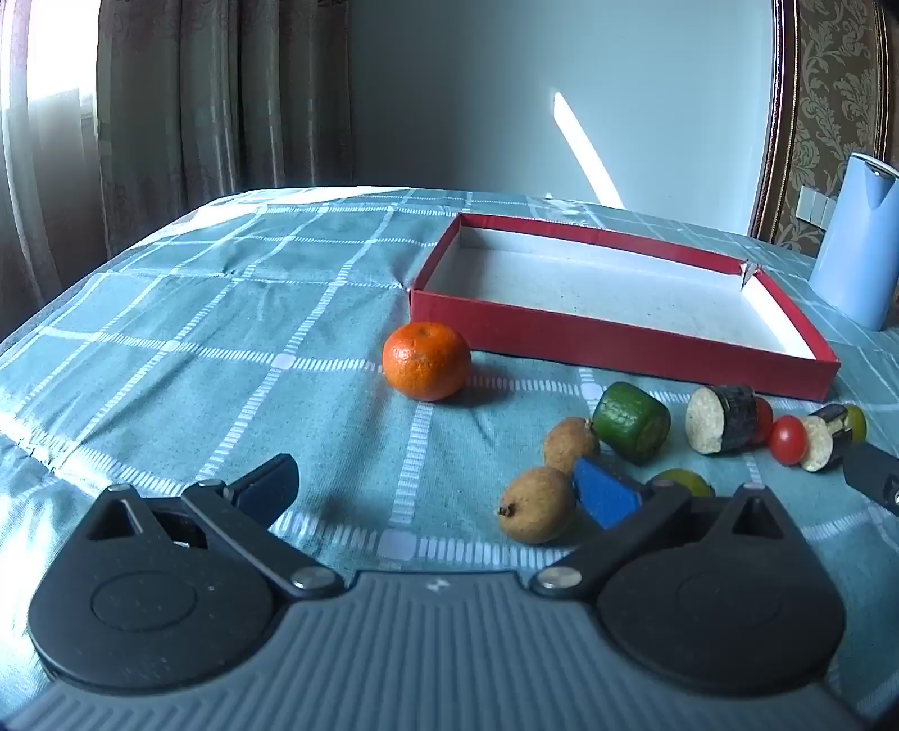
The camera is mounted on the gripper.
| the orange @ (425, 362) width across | 4.4 centimetres |
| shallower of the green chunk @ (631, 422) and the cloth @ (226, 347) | The green chunk |
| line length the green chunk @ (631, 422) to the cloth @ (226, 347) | 23.7 centimetres |
